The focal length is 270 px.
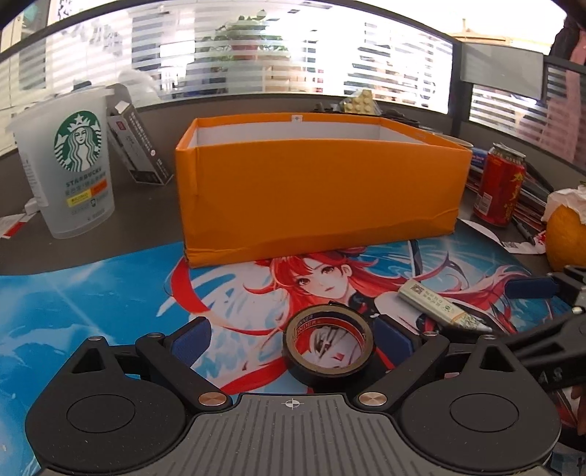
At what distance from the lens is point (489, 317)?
0.184m

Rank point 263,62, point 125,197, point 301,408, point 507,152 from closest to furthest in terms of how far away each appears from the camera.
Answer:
point 301,408
point 507,152
point 125,197
point 263,62

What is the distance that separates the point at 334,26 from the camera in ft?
1.271

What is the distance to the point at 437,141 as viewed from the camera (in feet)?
0.938

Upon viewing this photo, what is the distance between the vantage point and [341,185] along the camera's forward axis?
0.214m

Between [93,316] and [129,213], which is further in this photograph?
[129,213]

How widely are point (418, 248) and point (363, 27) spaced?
473 millimetres

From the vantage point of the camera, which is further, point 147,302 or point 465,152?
point 465,152

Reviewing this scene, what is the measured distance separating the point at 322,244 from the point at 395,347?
0.468 feet

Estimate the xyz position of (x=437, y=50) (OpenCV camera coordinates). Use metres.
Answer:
(0.349, -0.495, 0.461)

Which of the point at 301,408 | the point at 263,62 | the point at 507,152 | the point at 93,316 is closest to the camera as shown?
the point at 301,408

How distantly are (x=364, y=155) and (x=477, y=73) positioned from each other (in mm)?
602

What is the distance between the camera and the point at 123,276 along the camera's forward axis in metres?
0.214

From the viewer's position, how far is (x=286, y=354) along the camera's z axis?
5.89 inches

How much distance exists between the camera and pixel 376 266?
0.240 m

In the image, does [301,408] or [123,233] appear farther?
[123,233]

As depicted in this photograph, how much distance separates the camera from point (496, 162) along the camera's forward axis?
0.283 meters

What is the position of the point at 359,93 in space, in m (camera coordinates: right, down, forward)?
(0.132, -0.322, 0.476)

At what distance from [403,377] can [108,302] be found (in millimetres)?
219

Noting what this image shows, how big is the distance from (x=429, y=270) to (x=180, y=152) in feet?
0.769

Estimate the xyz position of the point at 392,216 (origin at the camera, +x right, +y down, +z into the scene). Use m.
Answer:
(0.093, -0.035, 0.246)

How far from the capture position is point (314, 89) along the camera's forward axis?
1.495ft

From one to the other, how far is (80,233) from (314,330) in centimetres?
32.0
